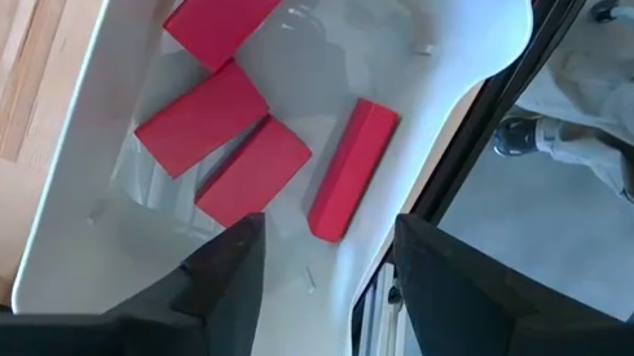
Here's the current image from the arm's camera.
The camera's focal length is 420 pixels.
Distance, the spot at pixel (5, 162) to the white tray at pixel (450, 3)? Use a full sentence. The real-world distance between the spot at pixel (5, 162) and the white tray at pixel (450, 3) is approximately 230 mm.
Tell me the distance between the camera and the spot at pixel (293, 240). Use a full sentence. Measured from the camera, the spot at pixel (293, 240) is 243 mm away.
At what distance from the camera does the white tray at pixel (450, 3) appear? Use a full sentence. The white tray at pixel (450, 3) appears at a camera distance of 181 mm.
